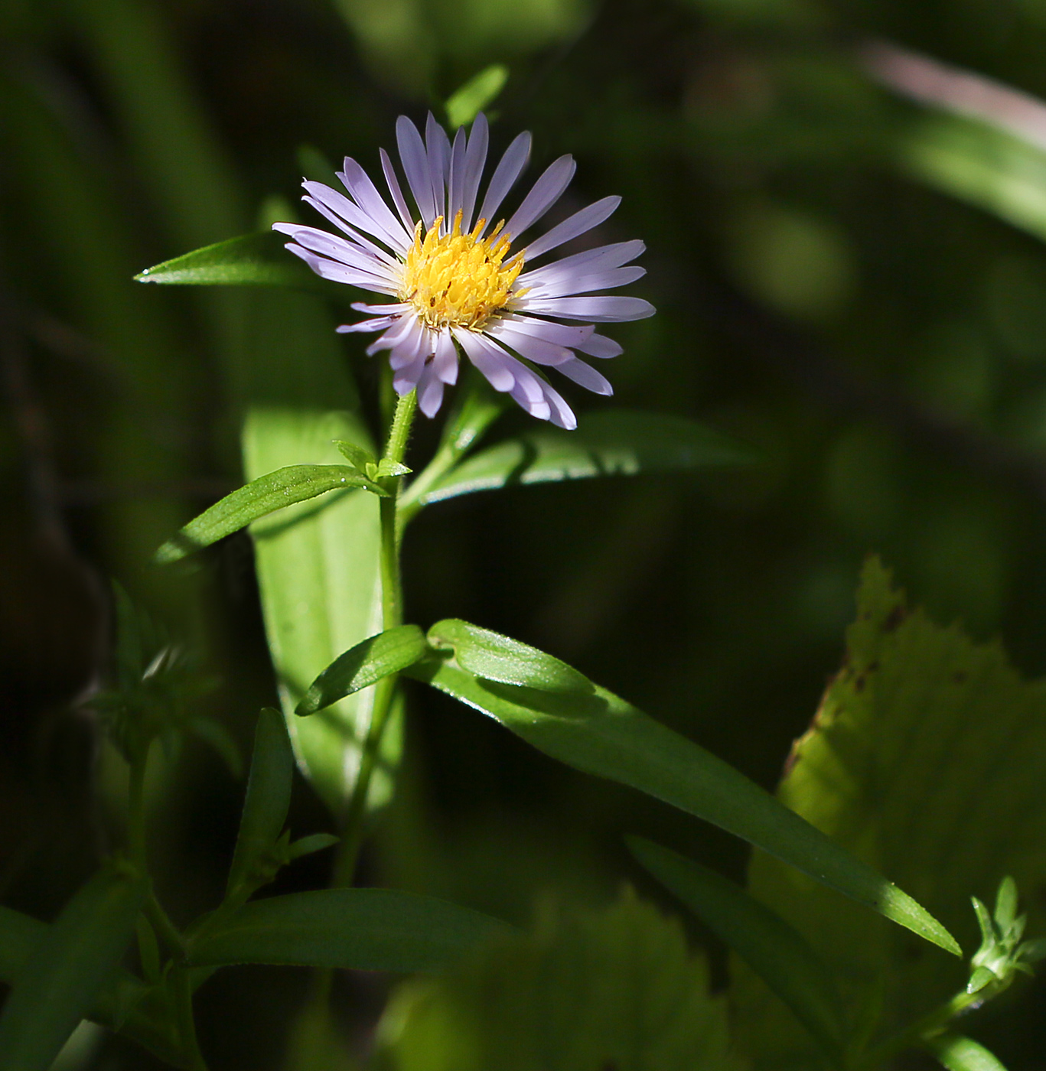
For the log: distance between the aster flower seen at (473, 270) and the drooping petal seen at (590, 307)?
1.1 cm
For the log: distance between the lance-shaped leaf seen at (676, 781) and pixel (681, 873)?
0.9 cm
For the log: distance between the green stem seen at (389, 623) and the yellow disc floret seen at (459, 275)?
3.0 cm
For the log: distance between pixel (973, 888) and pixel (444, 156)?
7.3 cm
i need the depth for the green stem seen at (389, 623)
11.9 cm
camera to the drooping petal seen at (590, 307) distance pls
12.5 cm
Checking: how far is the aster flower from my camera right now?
12.9 cm
